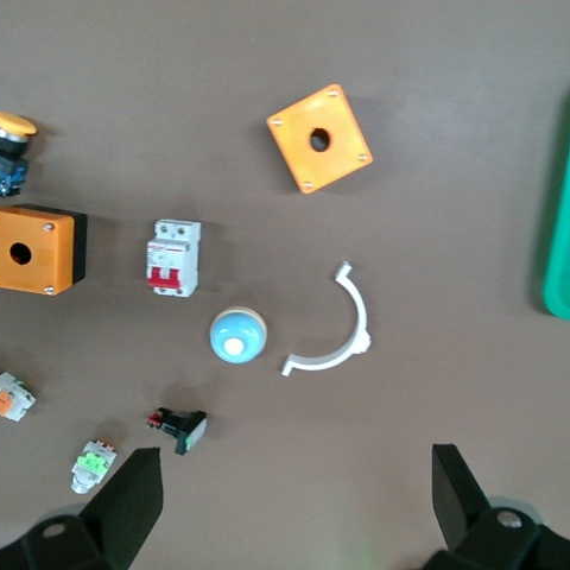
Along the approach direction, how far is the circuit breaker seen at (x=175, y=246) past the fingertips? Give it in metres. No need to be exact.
Looks like 0.30 m.
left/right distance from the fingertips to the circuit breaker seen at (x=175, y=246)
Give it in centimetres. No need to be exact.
Best guess: 14 cm left.
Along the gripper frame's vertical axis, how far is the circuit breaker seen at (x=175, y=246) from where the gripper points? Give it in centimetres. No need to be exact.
Go 7 cm up.
